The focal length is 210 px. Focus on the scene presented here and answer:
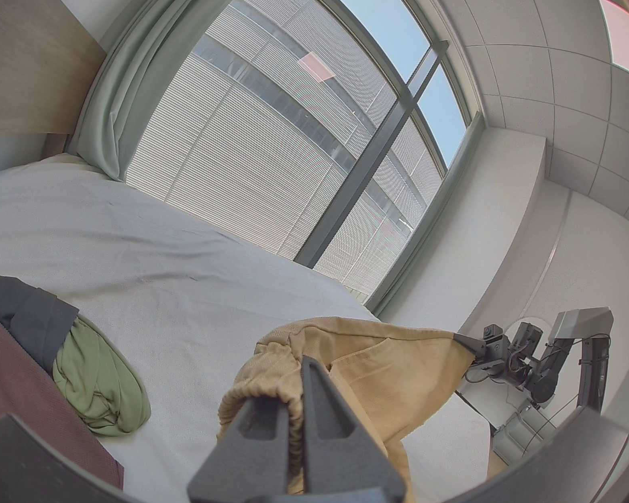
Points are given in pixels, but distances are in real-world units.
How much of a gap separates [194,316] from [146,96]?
0.933 metres

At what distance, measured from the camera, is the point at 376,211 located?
1.738 m

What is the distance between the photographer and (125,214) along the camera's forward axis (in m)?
0.491

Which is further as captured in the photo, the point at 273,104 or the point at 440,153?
the point at 440,153

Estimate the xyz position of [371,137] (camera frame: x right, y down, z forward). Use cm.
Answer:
(46.6, -89.9, 151.7)

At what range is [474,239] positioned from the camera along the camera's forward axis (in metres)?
1.802

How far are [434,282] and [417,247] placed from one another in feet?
1.242

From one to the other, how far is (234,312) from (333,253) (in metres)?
1.239

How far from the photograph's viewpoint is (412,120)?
1.602 meters

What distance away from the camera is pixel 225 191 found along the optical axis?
1100 mm

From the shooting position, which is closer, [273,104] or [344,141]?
[273,104]

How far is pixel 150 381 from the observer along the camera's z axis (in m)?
0.201

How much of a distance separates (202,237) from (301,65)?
115.2cm

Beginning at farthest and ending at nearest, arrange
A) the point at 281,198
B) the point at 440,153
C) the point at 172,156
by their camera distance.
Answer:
1. the point at 440,153
2. the point at 281,198
3. the point at 172,156

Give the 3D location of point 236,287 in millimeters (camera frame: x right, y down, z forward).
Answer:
(-237, 110, 603)

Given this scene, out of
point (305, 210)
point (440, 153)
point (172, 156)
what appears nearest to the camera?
point (172, 156)

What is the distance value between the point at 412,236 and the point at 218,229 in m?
1.797

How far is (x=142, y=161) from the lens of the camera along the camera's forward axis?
0.762 metres

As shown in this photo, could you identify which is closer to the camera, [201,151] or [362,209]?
[201,151]

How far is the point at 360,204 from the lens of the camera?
160.6 centimetres

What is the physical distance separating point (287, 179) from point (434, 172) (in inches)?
66.97

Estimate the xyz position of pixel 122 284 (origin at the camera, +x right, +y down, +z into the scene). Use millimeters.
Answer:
(-357, 63, 291)

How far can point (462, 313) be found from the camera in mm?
1669
